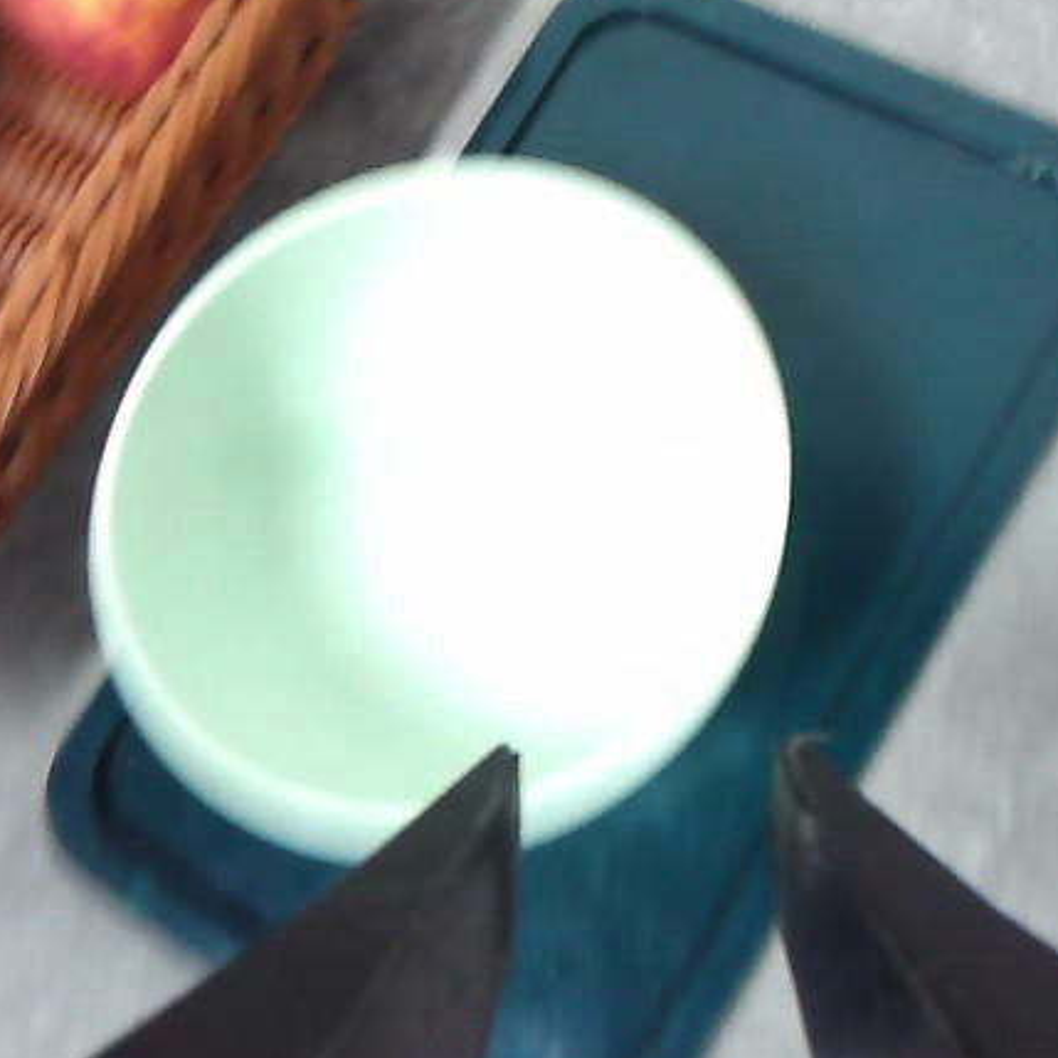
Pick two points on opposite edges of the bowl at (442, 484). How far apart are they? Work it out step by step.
Real span ≈ 13.3 cm
Opposite edges: (91, 539), (788, 473)
Span in pixels = √((788 - 91)² + (539 - 473)²) = 700 px
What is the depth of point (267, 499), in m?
0.25
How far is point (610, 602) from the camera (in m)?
0.25
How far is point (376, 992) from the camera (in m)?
0.08
